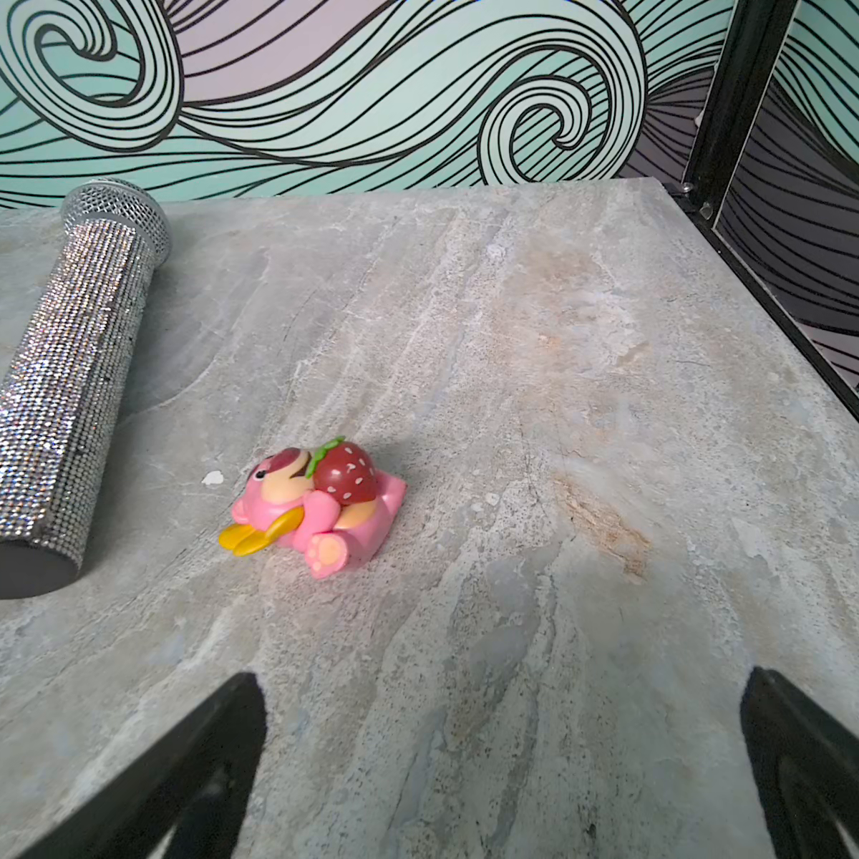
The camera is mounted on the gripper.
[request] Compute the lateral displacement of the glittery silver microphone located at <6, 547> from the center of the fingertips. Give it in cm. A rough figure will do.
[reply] 16 centimetres left
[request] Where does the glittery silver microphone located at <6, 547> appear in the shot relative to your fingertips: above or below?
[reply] above
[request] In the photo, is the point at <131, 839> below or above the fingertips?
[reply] below
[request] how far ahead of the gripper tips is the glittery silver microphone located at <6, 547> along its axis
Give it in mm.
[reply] 64 millimetres
